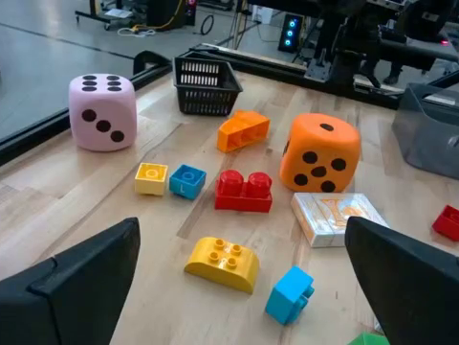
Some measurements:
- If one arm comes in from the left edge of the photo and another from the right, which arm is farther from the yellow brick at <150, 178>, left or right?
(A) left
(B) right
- B
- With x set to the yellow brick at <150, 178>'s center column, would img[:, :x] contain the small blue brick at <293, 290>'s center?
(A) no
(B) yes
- A
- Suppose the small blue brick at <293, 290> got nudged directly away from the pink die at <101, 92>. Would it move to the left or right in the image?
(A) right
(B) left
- A
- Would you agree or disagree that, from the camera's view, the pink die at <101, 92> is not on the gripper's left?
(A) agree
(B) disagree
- B
